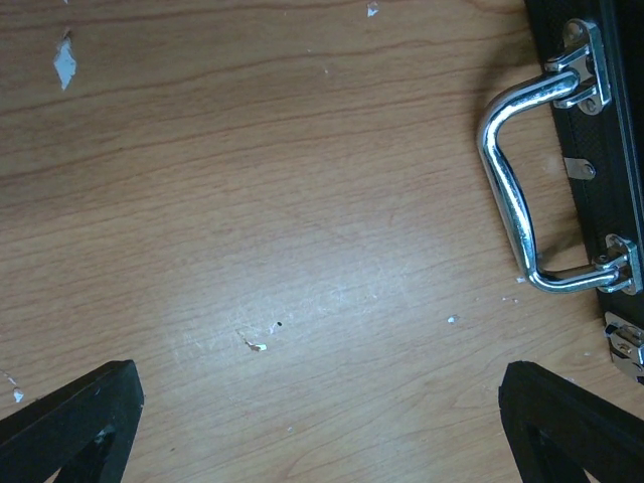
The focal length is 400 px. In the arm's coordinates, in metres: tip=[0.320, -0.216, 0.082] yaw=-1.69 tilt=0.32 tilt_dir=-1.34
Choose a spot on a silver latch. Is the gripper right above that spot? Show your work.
Silver latch: pixel (582, 55)
Spot straight below the gripper: (268, 276)
Gap right in the image ≈ 0.110 m
Gap up in the image ≈ 0.082 m
Image right, in the arm's axes = (cos(yaw), sin(yaw)) = (cos(-1.69), sin(-1.69)) = (-0.119, -0.993)
Image up, in the arm's axes = (-sin(yaw), cos(yaw)) = (0.993, -0.119)
Move = gap right · image right + gap up · image up = 0.110 · (-0.119, -0.993) + 0.082 · (0.993, -0.119) = (0.068, -0.119) m
New position = tip + move = (0.320, -0.216) + (0.068, -0.119) = (0.388, -0.335) m
Length of the move = √(0.068² + (-0.119)²) = 0.137 m
Lined up (within 0.02 m)? 0.137 ≥ 0.02, so no
